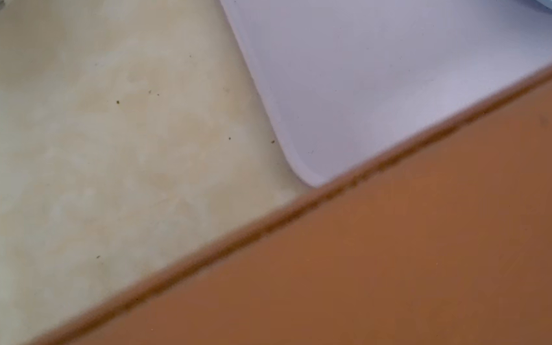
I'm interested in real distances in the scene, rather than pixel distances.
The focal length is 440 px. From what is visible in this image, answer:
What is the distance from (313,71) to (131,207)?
128 mm

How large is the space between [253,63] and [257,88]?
1.4 centimetres

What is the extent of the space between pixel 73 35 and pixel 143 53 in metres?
0.041

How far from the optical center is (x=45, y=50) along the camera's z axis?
249mm

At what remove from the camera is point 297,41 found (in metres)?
0.260

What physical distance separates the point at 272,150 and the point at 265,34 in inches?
2.62

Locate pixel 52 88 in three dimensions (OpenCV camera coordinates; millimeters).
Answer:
(-127, -45, 248)

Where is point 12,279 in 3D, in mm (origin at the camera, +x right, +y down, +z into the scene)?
(-139, 52, 239)

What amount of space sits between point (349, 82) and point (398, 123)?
38 millimetres

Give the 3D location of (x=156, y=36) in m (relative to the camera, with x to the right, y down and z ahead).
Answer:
(-0.071, -0.076, 0.255)

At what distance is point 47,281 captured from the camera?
0.240 meters

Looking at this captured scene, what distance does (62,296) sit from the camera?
0.789 feet

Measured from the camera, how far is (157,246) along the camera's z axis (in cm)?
24.6

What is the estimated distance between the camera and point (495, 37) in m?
0.271

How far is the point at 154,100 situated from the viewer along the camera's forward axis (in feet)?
0.826

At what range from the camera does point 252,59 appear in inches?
10.05

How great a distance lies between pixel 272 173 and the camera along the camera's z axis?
0.254m

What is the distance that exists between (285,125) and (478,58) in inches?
5.14
